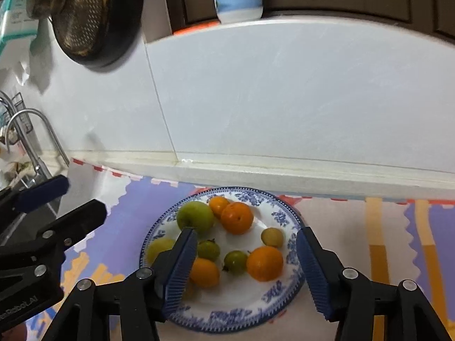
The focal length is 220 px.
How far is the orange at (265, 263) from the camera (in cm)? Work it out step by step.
Physical span ≈ 3.9 cm
Edges: (246, 262), (283, 265)
Span in pixels = sqrt((283 - 246)^2 + (265 - 262)^2) = 37 px
Depth = focal length * physical span / span in pixels = 220 * 3.9 / 37 = 23.2 cm
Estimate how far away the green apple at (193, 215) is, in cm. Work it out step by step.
Physical span ≈ 4.9 cm
Edges: (177, 211), (214, 222)
Span in pixels = sqrt((214 - 177)^2 + (222 - 211)^2) = 39 px
Depth = focal length * physical span / span in pixels = 220 * 4.9 / 39 = 27.6 cm
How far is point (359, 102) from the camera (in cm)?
22.4
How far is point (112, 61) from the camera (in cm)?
26.2
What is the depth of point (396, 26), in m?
0.184
